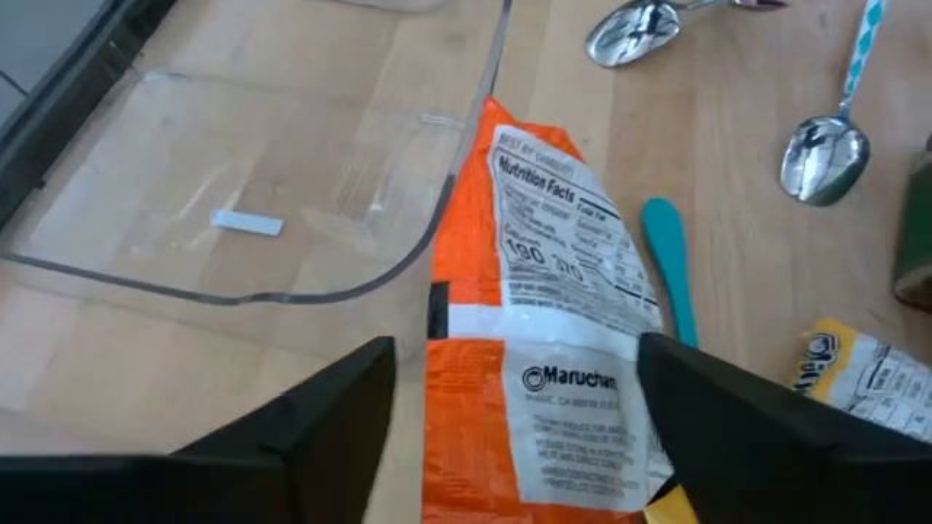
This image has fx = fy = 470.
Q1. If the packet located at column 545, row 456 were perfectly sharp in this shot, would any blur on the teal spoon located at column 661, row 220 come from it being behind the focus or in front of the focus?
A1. behind the focus

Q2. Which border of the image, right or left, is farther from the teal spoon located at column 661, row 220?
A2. left

